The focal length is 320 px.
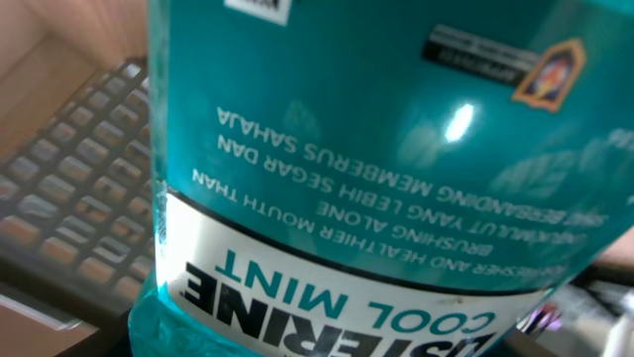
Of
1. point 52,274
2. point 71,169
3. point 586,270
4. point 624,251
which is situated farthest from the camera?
point 71,169

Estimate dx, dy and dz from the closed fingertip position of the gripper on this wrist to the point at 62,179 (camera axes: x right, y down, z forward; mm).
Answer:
(-234, -33, 203)

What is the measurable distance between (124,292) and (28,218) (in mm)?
105

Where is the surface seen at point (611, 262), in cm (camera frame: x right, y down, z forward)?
(22.9, 6.5, 24.4)

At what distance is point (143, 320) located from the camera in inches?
2.63

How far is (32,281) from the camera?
0.272 m

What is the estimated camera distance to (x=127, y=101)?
12.90 inches

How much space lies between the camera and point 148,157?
327mm

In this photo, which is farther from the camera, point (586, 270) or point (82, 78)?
point (82, 78)

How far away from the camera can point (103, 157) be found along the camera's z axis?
312mm

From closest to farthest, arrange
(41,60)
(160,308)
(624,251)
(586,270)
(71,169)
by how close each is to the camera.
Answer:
(160,308) → (624,251) → (586,270) → (71,169) → (41,60)

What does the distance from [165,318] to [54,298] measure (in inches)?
11.56

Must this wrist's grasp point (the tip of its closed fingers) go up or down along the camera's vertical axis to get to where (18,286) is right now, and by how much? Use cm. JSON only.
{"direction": "down", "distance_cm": 5.5}

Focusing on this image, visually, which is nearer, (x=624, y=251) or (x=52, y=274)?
(x=624, y=251)

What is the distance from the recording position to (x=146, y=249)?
0.313 metres

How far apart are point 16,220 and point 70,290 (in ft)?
0.252

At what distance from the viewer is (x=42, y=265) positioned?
27.8 centimetres

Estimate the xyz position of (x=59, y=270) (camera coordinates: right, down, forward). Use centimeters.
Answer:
(-22.6, 8.2, 28.3)

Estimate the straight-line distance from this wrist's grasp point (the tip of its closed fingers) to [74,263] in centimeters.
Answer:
29.4

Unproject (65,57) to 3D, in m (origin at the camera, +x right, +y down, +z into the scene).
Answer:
(-0.532, -0.260, 0.682)

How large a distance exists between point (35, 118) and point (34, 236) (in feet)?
1.781

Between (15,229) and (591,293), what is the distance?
49.4 centimetres

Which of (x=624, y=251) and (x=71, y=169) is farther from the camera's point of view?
(x=71, y=169)

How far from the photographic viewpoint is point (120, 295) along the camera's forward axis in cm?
29.7

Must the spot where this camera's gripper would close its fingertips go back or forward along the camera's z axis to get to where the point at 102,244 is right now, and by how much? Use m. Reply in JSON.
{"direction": "forward", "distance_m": 0.206}

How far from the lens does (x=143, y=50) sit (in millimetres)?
428

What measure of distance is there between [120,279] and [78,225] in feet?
0.206
